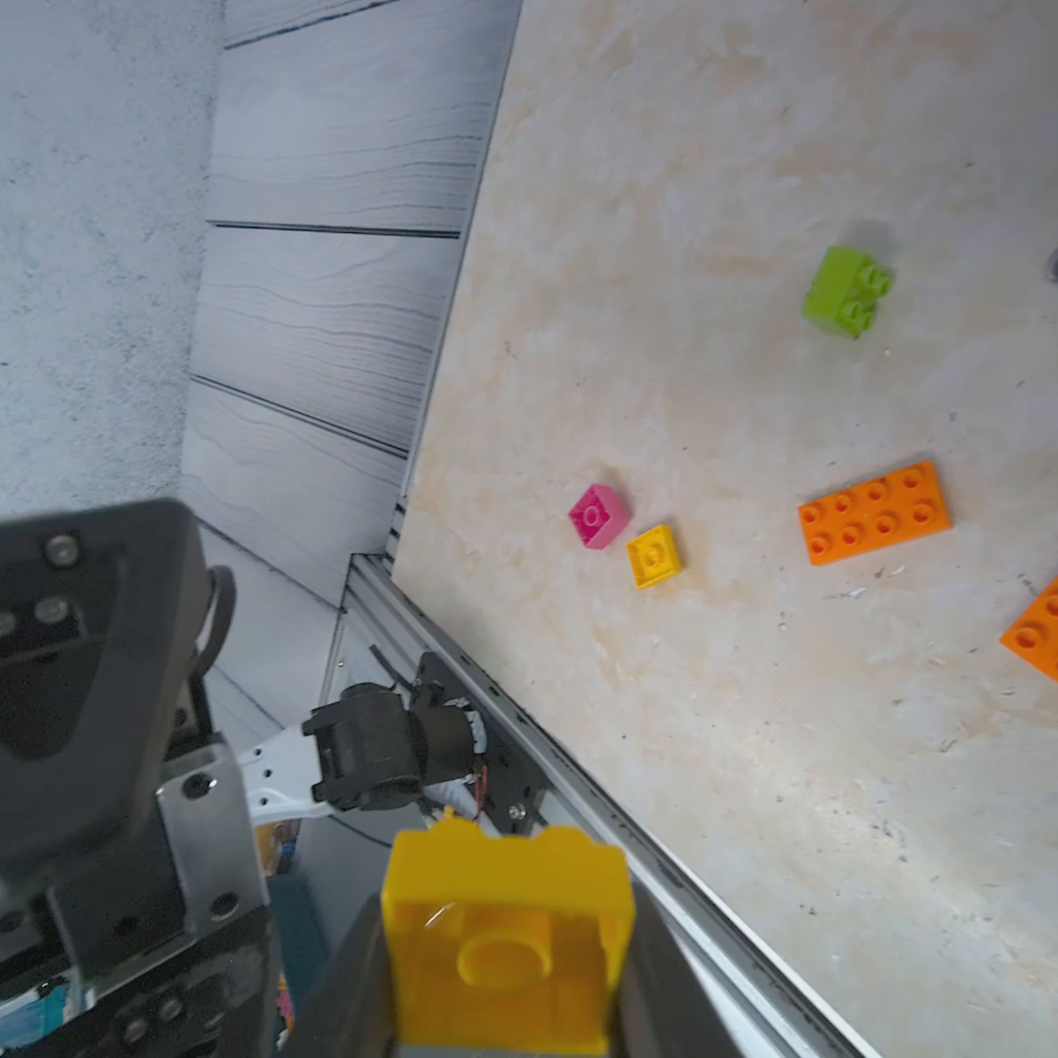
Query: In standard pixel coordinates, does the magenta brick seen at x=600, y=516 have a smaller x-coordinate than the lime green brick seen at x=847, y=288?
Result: yes
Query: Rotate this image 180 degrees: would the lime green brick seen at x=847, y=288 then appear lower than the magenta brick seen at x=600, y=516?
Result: yes
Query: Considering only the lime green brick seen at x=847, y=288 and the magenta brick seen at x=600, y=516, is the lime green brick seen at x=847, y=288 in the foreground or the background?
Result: the foreground
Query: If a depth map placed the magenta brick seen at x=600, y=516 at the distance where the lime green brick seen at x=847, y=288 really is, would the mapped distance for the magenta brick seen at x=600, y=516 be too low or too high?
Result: too low
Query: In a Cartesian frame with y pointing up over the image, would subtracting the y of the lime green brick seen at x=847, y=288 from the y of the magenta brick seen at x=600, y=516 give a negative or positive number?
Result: negative
